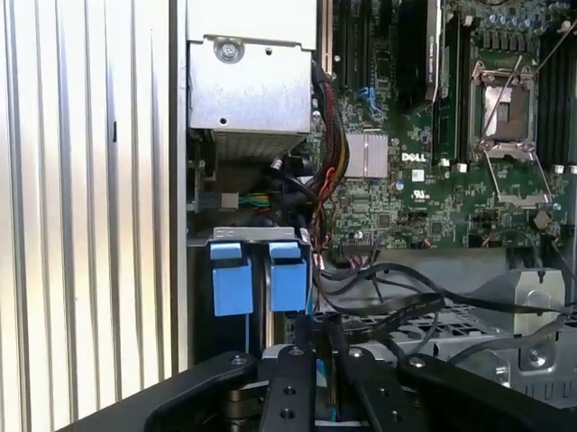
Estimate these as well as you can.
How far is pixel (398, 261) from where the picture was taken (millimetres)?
Around 372 millimetres

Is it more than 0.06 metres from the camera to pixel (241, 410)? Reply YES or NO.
YES

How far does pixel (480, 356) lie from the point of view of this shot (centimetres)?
Around 25 centimetres

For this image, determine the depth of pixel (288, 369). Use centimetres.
Around 10 centimetres

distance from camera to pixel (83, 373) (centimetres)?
Around 32 centimetres

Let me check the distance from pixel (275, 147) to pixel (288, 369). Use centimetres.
Around 16 centimetres

